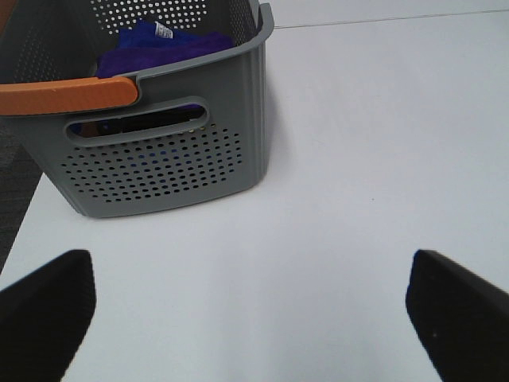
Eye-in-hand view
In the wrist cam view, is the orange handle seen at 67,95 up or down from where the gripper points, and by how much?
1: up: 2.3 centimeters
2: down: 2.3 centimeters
1: up: 2.3 centimeters
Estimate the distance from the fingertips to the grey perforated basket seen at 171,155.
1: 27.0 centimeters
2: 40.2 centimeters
1: 27.0 centimeters
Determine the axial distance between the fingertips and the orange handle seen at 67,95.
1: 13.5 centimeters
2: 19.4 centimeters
2: 19.4 centimeters
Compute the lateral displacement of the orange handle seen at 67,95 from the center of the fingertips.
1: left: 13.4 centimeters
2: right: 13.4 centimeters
1: left: 13.4 centimeters
